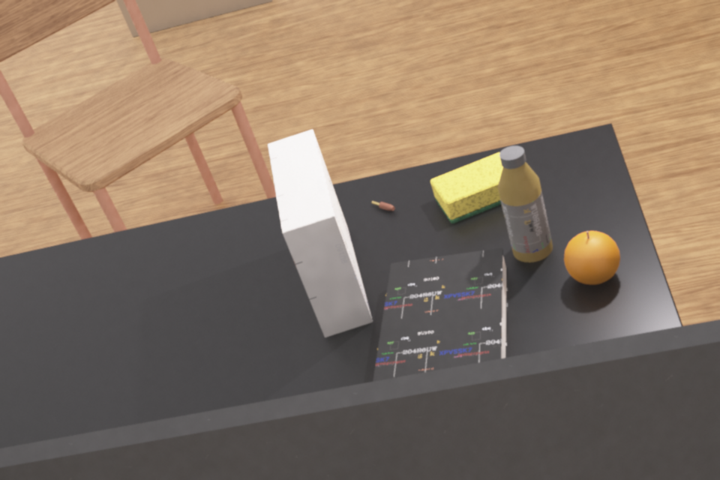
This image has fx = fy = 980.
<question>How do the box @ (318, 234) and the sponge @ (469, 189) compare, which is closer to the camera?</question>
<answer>the box</answer>
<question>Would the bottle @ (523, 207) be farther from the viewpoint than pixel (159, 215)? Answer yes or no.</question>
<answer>no</answer>
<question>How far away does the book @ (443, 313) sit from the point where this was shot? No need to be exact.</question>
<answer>115cm</answer>
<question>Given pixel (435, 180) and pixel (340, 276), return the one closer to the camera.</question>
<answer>pixel (340, 276)</answer>
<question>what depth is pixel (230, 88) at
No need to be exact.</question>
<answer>231cm</answer>
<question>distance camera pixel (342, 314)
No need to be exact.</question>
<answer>122cm</answer>
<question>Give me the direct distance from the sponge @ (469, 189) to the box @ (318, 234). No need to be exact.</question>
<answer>28cm</answer>
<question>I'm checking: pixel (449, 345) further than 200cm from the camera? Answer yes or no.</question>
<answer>no</answer>
